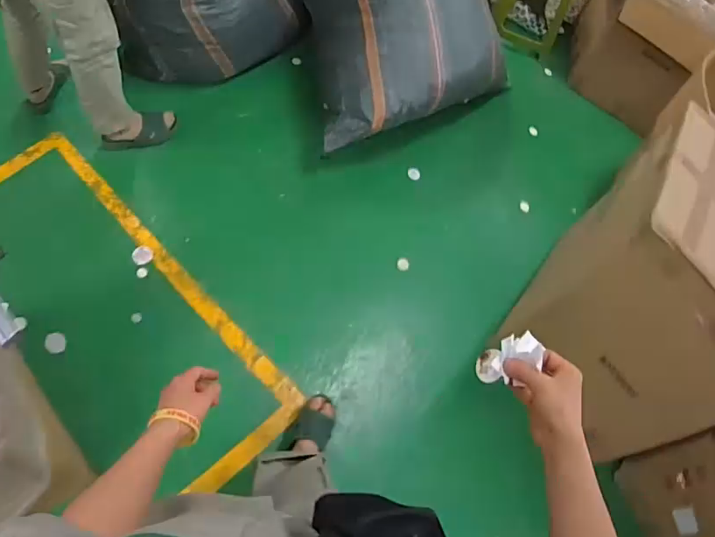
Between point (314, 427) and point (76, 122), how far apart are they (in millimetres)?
1197

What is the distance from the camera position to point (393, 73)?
150.1cm

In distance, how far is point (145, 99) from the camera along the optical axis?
157.3 centimetres

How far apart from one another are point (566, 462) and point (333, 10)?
1505mm

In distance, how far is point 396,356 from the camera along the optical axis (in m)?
1.497

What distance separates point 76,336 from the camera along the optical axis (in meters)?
1.245

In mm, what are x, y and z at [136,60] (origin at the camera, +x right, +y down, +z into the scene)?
(-710, -682, 1566)

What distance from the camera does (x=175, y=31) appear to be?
1.427 metres

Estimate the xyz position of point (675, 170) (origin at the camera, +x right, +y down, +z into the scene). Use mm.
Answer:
(742, -173, 1062)

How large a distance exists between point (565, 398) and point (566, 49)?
2431 mm

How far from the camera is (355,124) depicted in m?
1.485

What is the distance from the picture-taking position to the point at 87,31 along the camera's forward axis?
1.058 m

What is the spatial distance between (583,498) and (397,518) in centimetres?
17.9

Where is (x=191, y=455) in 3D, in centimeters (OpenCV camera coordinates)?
(-38.2, 47.7, 124.8)

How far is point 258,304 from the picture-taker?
141.3 cm

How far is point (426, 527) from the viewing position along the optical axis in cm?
41.1
